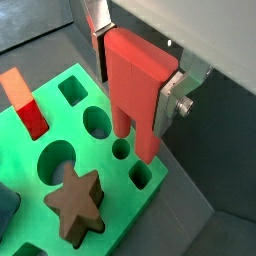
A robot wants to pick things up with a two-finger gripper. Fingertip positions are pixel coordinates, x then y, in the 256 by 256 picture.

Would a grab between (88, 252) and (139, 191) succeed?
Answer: No

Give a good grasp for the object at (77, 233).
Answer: [[53, 237], [107, 176]]

